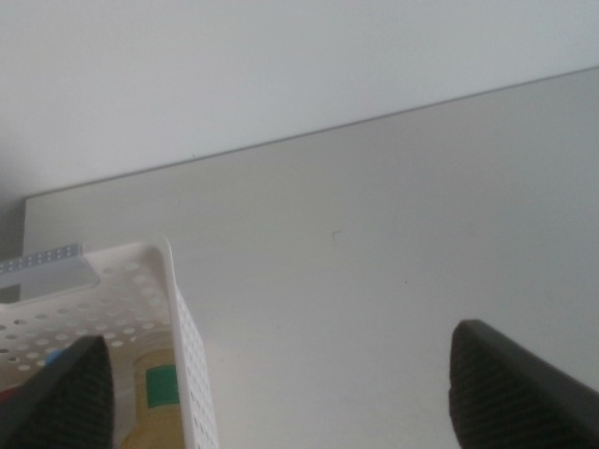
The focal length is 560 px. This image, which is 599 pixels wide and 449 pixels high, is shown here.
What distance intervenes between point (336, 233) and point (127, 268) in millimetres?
205

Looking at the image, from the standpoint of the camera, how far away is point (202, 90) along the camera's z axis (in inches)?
18.72

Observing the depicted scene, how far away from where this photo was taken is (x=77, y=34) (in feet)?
1.322

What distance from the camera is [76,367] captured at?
0.098 meters

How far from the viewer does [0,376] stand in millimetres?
420

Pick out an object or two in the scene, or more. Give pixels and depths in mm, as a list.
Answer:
- dustbin (185, 343): 317 mm

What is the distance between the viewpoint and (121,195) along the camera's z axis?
551mm

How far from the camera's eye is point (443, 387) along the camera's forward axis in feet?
1.373

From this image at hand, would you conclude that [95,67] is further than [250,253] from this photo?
No

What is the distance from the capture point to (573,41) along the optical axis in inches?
20.43

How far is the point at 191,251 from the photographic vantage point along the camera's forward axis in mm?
507

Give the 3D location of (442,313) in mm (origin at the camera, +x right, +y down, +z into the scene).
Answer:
(111, 70, 450)

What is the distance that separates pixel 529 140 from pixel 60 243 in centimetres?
45.0

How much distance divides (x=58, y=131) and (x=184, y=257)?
0.506ft

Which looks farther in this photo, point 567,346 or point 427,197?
point 427,197

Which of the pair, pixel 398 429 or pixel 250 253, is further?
pixel 250 253

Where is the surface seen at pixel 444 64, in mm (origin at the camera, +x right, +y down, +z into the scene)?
(128, -142, 509)

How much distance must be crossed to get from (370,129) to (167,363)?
11.80 inches
